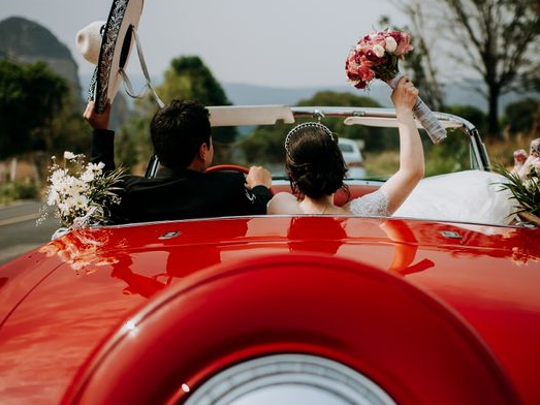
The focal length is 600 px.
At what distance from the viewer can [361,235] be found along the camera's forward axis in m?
1.66

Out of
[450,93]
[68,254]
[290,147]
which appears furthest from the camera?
[450,93]

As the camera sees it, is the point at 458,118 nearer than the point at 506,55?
Yes

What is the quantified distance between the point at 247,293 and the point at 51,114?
5641cm

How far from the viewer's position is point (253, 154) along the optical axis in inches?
184

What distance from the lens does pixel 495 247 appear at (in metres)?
1.69

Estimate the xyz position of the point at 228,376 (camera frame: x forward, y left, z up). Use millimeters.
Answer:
(1152, 78, -329)

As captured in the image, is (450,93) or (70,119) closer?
(450,93)

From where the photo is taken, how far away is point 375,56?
8.08 feet

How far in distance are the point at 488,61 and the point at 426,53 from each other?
208cm

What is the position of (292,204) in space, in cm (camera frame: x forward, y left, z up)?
(221, -8, -1)

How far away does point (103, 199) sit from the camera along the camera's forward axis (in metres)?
2.16

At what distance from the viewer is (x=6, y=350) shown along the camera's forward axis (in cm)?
140

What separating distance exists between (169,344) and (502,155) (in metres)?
12.4

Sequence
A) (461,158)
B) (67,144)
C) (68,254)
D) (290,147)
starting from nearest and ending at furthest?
(68,254) < (290,147) < (461,158) < (67,144)

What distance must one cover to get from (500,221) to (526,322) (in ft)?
3.87

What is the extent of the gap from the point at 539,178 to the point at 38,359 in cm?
180

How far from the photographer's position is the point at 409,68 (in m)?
16.6

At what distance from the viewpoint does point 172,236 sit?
1743 mm

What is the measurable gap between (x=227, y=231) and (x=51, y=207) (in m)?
0.98

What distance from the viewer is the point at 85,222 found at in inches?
83.6

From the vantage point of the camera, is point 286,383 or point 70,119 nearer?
point 286,383

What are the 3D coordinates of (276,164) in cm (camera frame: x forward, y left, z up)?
(520, -5, 33)
